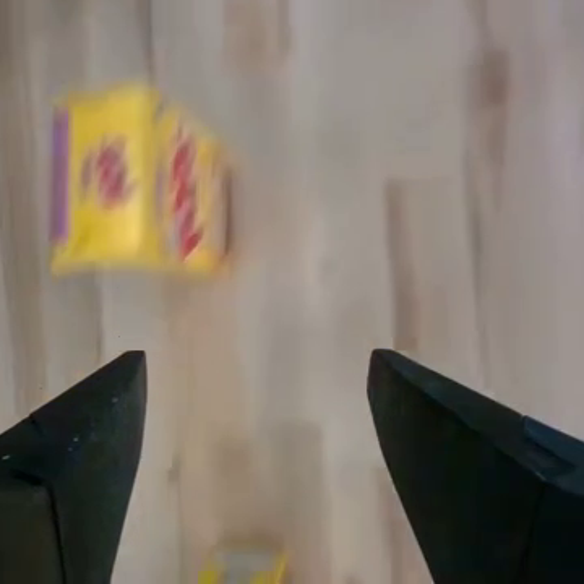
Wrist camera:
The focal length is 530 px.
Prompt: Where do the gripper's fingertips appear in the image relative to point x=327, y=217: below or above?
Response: below

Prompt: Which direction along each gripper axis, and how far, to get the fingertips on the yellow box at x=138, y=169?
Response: left by 4.3 centimeters, up by 2.7 centimeters and forward by 11.0 centimeters

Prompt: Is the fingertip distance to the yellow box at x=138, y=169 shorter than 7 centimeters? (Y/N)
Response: N

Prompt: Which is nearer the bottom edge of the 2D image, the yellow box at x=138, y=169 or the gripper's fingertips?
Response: the gripper's fingertips

